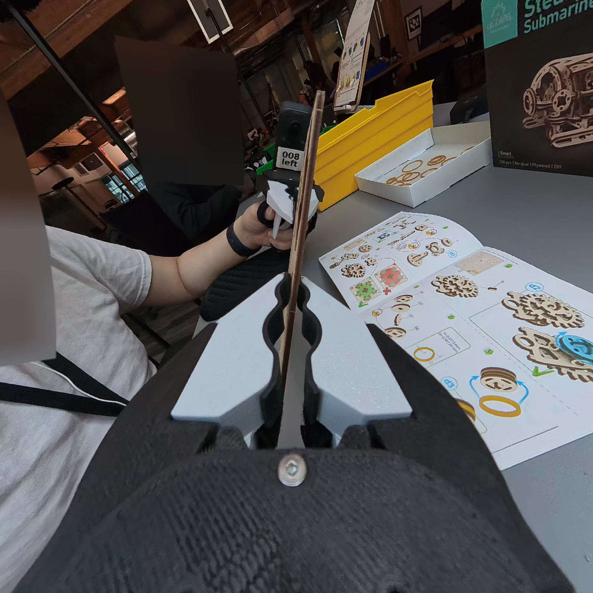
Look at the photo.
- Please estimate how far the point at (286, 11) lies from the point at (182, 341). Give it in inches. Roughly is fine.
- About 276in
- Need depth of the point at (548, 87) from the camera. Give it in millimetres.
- About 233mm
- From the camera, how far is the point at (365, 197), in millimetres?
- About 473mm
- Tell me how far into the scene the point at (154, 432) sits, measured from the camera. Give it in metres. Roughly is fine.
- About 0.06m
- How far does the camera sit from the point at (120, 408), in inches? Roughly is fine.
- About 11in
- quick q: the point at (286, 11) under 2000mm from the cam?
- No
